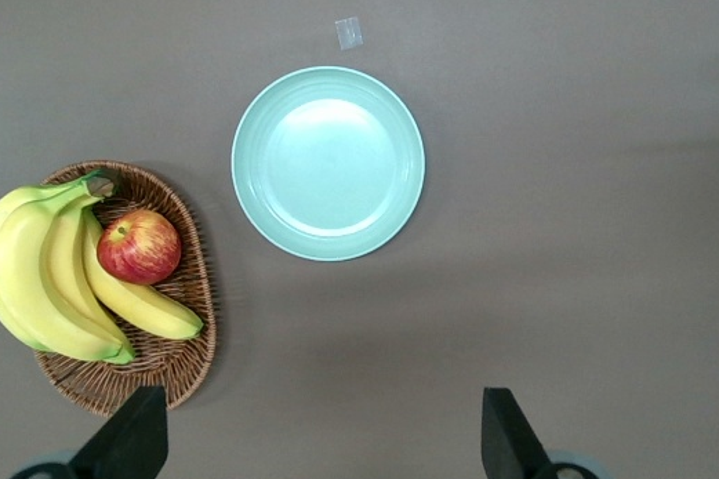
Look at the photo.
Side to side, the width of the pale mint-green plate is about twenty centimetres.
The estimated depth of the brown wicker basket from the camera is fifty-seven centimetres.
